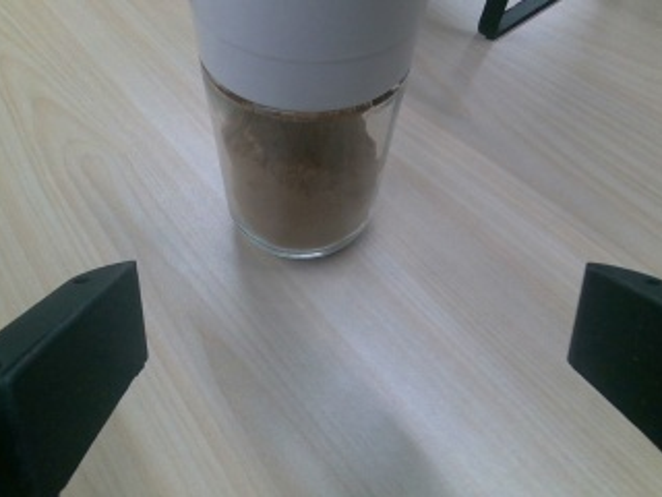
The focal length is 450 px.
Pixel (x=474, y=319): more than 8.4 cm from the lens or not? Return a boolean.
True
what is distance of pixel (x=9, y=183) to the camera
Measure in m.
0.211 m.
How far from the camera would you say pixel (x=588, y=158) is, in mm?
280 mm.
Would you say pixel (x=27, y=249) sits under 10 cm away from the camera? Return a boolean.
False
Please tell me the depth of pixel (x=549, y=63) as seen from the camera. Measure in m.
0.337 m.
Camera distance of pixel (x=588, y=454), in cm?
18.2 cm.
